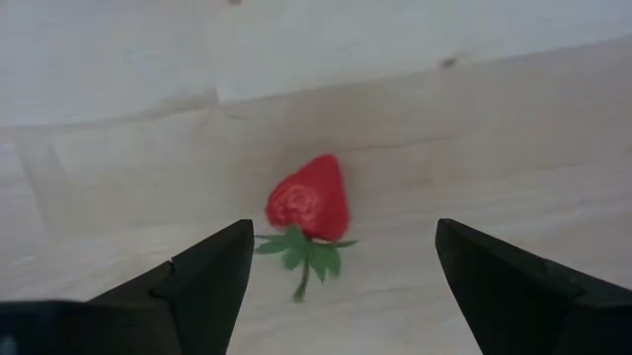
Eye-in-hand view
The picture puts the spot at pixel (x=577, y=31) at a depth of 11.9 cm.
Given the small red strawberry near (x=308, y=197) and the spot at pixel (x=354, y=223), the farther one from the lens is the spot at pixel (x=354, y=223).
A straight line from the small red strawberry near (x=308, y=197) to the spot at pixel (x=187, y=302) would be 5.6 cm long.
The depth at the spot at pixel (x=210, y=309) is 7.4 cm.
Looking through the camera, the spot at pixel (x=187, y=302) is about 6.3 cm away.
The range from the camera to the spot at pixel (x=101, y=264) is 15.0 cm.
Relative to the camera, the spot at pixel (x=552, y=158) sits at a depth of 13.1 cm.
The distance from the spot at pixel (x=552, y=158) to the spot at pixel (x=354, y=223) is 8.6 cm.
